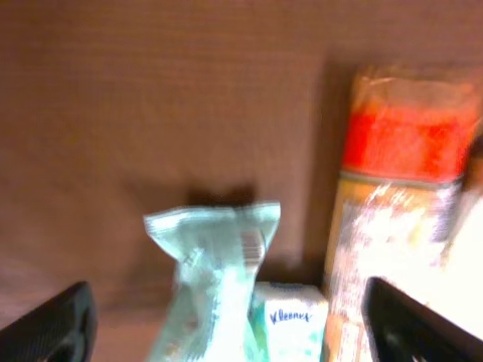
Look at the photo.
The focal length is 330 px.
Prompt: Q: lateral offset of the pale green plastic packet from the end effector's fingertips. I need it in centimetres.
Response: 0.9cm to the left

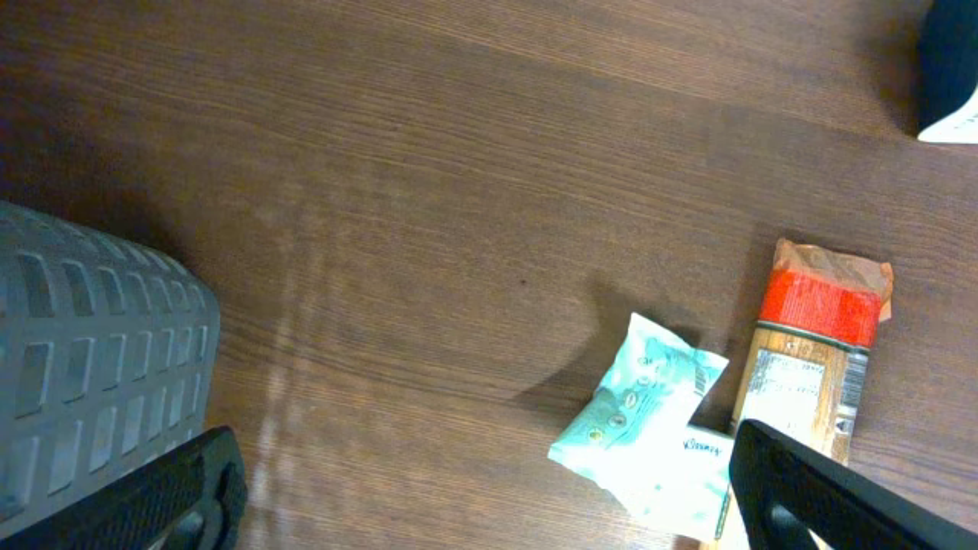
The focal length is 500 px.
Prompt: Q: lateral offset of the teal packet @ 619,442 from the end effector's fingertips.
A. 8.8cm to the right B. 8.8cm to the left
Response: A

